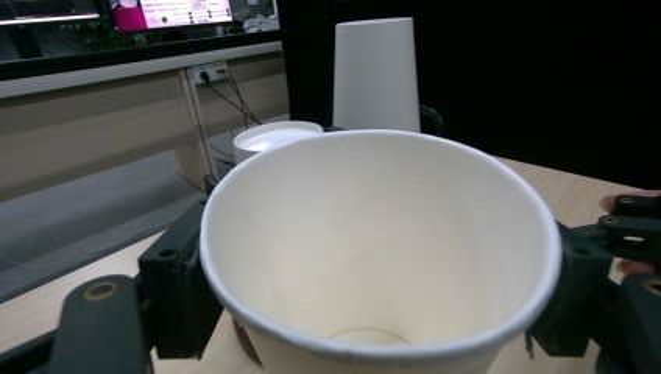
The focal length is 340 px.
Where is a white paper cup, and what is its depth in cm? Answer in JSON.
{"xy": [379, 237], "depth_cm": 10.3}
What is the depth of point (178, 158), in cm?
191.5
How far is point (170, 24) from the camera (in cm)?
157.1
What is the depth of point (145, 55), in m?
0.96
